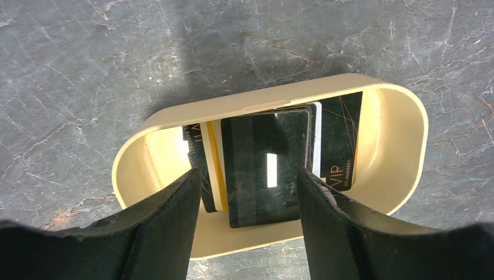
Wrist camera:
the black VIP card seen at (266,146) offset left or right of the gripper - Right by 12 mm
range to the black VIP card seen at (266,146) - 160 mm
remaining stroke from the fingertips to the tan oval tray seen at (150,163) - 22 mm
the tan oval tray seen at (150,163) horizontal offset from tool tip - Left by 71 mm
